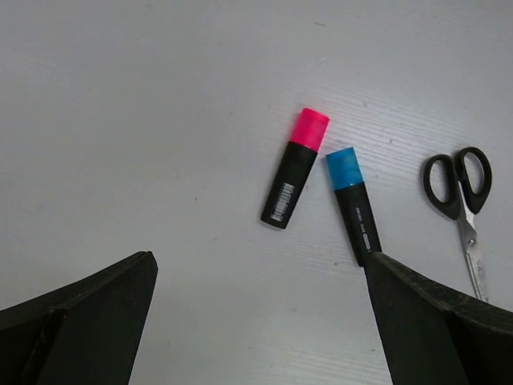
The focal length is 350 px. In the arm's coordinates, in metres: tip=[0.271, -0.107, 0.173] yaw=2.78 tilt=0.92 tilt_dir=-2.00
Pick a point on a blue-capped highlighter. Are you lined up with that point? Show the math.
Blue-capped highlighter: pixel (349, 188)
Spot straight below the gripper: (251, 243)
Offset right in the image: about 0.084 m
Offset up in the image: about 0.048 m
Image right, in the arm's axes = (cos(yaw), sin(yaw)) = (cos(2.78), sin(2.78)) = (-0.935, 0.354)
Image up, in the arm's axes = (-sin(yaw), cos(yaw)) = (-0.354, -0.935)
Move = offset right * image right + offset up * image up = 0.084 * (-0.935, 0.354) + 0.048 * (-0.354, -0.935) = (-0.096, -0.015) m
Target = tip + move = (0.271, -0.107) + (-0.096, -0.015) = (0.175, -0.122) m
Length of the move = sqrt((-0.096)^2 + (-0.015)^2) = 0.097 m
Lined up (within 0.02 m)? 0.097 >= 0.02, so no
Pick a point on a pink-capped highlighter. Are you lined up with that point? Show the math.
Pink-capped highlighter: pixel (300, 155)
Spot straight below the gripper: (251, 243)
Offset right in the image: about 0.041 m
Offset up in the image: about 0.075 m
Image right, in the arm's axes = (cos(yaw), sin(yaw)) = (cos(2.78), sin(2.78)) = (-0.935, 0.354)
Image up, in the arm's axes = (-sin(yaw), cos(yaw)) = (-0.354, -0.935)
Move = offset right * image right + offset up * image up = 0.041 * (-0.935, 0.354) + 0.075 * (-0.354, -0.935) = (-0.065, -0.056) m
Target = tip + move = (0.271, -0.107) + (-0.065, -0.056) = (0.206, -0.163) m
Length of the move = sqrt((-0.065)^2 + (-0.056)^2) = 0.086 m
Lined up (within 0.02 m)? 0.086 >= 0.02, so no
